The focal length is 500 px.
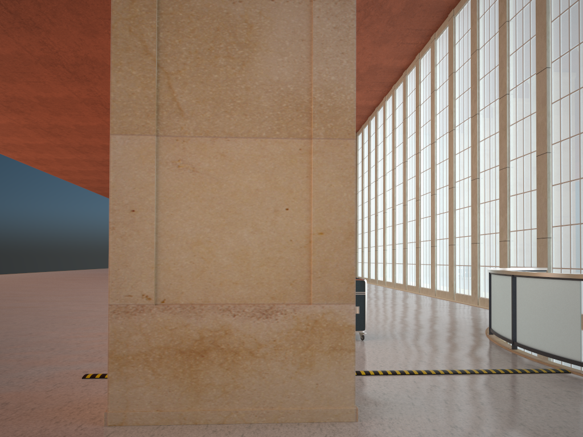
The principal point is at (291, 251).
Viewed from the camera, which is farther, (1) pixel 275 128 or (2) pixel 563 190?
(2) pixel 563 190

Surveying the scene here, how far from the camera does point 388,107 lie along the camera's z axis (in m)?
46.4

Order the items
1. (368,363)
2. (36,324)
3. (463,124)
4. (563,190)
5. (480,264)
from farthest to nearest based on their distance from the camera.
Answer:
(463,124)
(480,264)
(563,190)
(36,324)
(368,363)

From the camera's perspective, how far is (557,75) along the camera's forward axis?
66.4 ft

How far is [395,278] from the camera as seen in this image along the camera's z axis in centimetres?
4357

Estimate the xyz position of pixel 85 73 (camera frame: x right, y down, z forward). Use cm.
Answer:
(-1701, -1471, 4152)

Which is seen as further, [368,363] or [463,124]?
[463,124]

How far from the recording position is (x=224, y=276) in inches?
245

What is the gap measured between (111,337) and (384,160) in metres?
43.8

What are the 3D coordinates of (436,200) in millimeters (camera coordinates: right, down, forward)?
(9731, -3448, 33704)

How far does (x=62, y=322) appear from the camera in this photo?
15805 millimetres

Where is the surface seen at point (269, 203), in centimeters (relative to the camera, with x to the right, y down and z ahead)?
(-28, -60, 627)

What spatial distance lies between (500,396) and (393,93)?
4072cm

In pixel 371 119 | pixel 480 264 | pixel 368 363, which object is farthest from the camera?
pixel 371 119

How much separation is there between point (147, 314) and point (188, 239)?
1040 millimetres

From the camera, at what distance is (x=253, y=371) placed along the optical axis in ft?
20.3

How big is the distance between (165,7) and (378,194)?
1779 inches

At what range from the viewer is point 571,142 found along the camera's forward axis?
19.3m

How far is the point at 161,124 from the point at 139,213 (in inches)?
44.4

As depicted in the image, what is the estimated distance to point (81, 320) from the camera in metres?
16.4

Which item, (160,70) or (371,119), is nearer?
(160,70)

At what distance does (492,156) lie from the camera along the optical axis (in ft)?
84.5

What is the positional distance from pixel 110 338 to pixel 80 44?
119 feet
